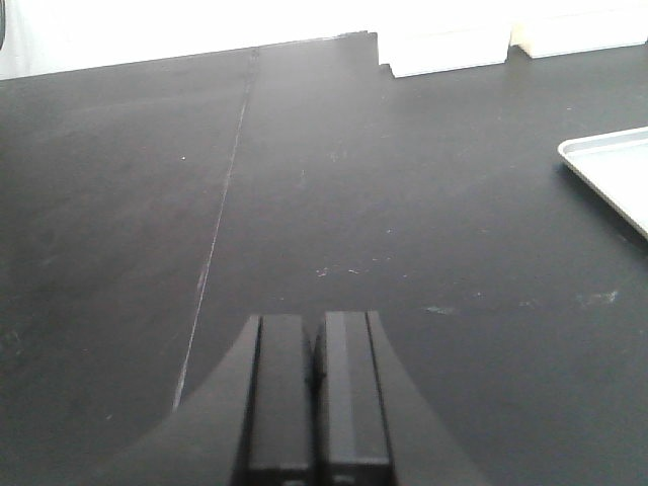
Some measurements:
- nearer of point (33, 257) and point (563, 231): Point (563, 231).
- farther target (point (101, 429), point (603, 125)): Point (603, 125).
- nearest to cam (point (517, 280)|point (375, 460)): Point (375, 460).
- viewer distance to point (503, 309): 0.288 meters.
